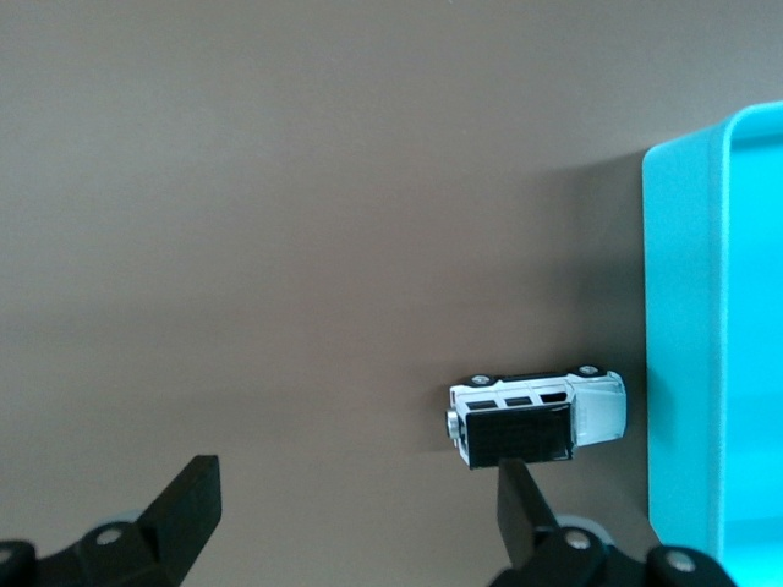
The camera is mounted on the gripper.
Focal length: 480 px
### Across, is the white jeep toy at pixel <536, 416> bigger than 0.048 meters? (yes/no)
yes

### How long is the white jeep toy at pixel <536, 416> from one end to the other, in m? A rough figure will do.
Tip to tip, the white jeep toy at pixel <536, 416> measures about 0.13 meters.

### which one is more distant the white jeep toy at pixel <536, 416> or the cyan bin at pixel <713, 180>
When the white jeep toy at pixel <536, 416> and the cyan bin at pixel <713, 180> are compared by camera distance, the farther is the white jeep toy.

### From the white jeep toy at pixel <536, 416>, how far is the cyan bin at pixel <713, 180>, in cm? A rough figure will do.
The white jeep toy at pixel <536, 416> and the cyan bin at pixel <713, 180> sit about 18 centimeters from each other.

